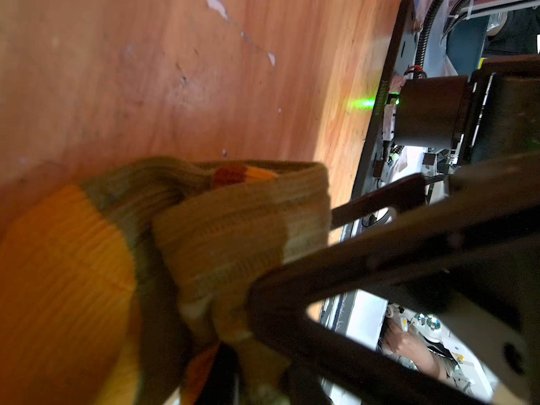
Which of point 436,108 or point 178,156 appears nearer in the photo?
point 178,156

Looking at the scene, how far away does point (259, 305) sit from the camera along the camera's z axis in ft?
0.20

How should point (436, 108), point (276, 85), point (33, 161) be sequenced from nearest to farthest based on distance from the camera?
point (33, 161) < point (276, 85) < point (436, 108)

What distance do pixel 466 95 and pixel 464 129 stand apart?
0.03 metres

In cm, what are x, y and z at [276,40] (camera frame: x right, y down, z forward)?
(0.3, -6.7, 9.8)

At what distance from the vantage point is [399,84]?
0.22m

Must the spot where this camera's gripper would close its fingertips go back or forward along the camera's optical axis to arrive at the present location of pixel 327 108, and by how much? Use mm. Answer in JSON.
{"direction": "forward", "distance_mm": 51}

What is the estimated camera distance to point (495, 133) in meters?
0.18

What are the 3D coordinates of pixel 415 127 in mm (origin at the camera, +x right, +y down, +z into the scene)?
(139, -68, 222)

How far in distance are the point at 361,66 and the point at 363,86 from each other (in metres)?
0.01

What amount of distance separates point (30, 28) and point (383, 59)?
0.801ft

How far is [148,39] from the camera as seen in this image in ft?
0.20

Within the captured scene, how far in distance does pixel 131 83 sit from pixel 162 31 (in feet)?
0.06

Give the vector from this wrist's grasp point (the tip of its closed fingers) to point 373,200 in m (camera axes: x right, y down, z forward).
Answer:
(0.058, -0.049, 0.024)

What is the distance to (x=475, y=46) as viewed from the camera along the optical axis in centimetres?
49.9

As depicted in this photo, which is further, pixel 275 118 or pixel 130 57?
pixel 275 118

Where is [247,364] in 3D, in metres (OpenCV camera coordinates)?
(-0.007, 0.044, 0.067)

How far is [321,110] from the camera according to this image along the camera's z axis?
0.14 m

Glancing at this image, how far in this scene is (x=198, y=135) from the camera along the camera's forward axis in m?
0.08

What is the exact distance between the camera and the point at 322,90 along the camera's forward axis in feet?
0.45

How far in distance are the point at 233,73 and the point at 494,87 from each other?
8.60 inches

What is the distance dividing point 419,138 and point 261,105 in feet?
0.65

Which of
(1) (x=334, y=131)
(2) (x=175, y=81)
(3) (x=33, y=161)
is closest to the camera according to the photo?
(3) (x=33, y=161)

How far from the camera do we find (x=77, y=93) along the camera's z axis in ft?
0.17

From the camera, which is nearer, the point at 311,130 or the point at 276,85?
the point at 276,85

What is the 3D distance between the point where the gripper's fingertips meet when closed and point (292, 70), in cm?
11.2

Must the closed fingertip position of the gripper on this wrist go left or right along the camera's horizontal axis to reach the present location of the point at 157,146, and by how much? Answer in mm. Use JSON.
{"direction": "left", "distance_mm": 30}
